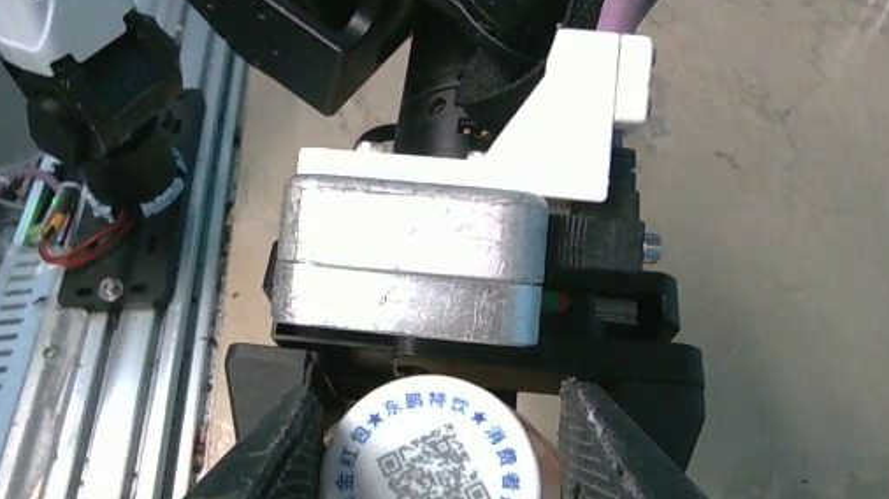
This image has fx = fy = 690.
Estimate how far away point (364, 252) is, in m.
0.10
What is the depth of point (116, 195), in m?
0.46
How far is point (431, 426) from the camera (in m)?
0.09
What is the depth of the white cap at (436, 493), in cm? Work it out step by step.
Physical size: about 2.8 cm
Edges: (322, 493), (540, 493)
Apparent size = 540 - 322 = 218 px
Distance from the camera = focal length * physical size / apparent size = 690 * 2.8 / 218 = 8.9 cm
